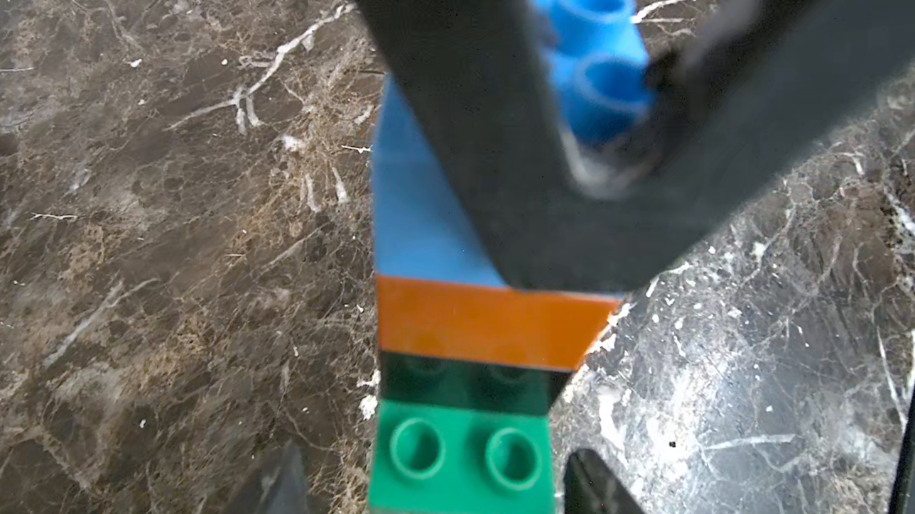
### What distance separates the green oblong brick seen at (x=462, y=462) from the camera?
3.2 inches

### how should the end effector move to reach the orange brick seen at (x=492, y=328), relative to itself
right: 0.3 inches, then up: 1.7 inches, then back: 0.4 inches

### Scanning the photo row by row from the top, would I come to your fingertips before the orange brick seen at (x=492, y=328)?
no

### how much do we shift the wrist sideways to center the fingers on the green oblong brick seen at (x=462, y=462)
right: 0.2 inches

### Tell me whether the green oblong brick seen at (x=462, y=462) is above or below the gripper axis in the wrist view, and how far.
up: 0.6 inches

